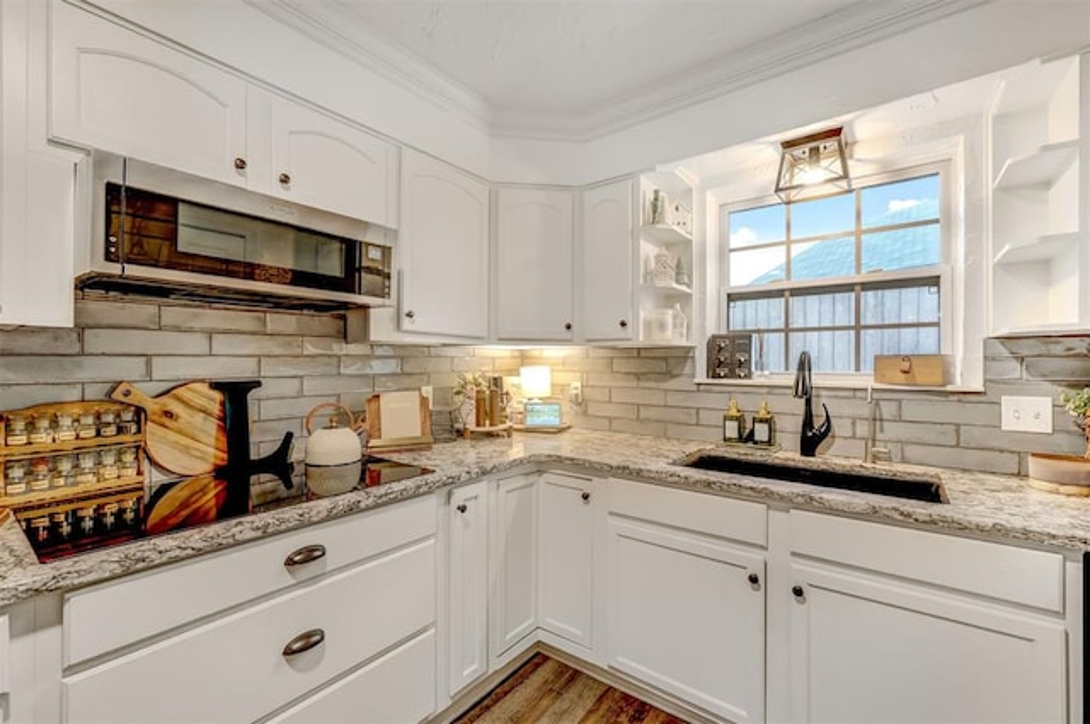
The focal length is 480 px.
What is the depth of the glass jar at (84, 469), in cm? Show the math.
Opposite edges: (87, 451), (85, 483)
Real size ≈ 9.4 cm
Size in pixels = sqrt((87 - 85)^2 + (483 - 451)^2) = 32 px
Distance = focal length * real size / size in pixels = 480 * 9.4 / 32 = 141.0 cm
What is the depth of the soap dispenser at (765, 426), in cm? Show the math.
Opposite edges: (764, 401), (764, 446)
Real size ≈ 20.0 cm
Size in pixels = 446 - 401 = 45 px
Distance = focal length * real size / size in pixels = 480 * 20.0 / 45 = 213.3 cm
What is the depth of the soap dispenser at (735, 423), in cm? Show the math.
Opposite edges: (734, 399), (734, 443)
Real size ≈ 20.2 cm
Size in pixels = 443 - 399 = 44 px
Distance = focal length * real size / size in pixels = 480 * 20.2 / 44 = 220.4 cm
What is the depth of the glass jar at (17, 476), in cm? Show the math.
Opposite edges: (16, 460), (16, 494)
Real size ≈ 9.0 cm
Size in pixels = 494 - 460 = 34 px
Distance = focal length * real size / size in pixels = 480 * 9.0 / 34 = 127.1 cm
